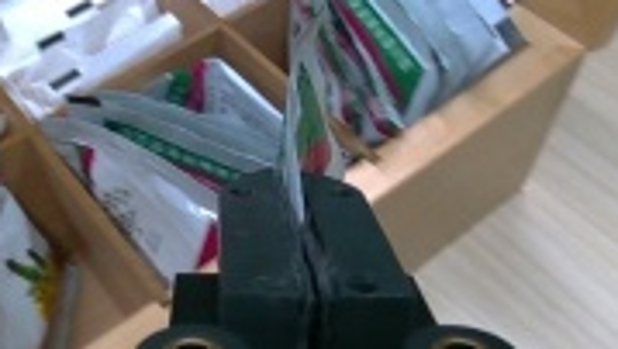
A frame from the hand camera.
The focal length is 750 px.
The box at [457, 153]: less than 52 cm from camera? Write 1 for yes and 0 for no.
1
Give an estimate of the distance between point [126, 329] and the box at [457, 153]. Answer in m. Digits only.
0.107
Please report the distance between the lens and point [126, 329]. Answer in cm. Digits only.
17.6
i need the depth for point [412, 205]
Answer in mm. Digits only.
225
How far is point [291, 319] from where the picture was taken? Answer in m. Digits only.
0.078
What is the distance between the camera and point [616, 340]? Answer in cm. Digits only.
26.5
